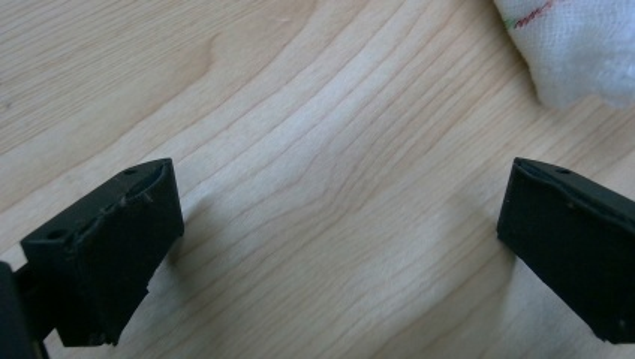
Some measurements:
Range to the surface at x=520, y=183?
Answer:
Approx. 0.076 m
If you measured straight from the surface at x=354, y=103 to the surface at x=520, y=183 with a ruler, what would you get?
Answer:
Approx. 0.057 m
whats closer to the camera the surface at x=183, y=341 or the surface at x=457, y=157
Answer:
The surface at x=183, y=341
Is the camera more than 0.04 m away from the surface at x=321, y=301? Yes or no?
Answer:
Yes
Please tell me the depth of the surface at x=208, y=44 as seen from the camera.
Answer:
Approx. 0.121 m
I'm trying to tell which is farther from the camera, the surface at x=354, y=103 or the surface at x=180, y=228.
Answer:
The surface at x=354, y=103
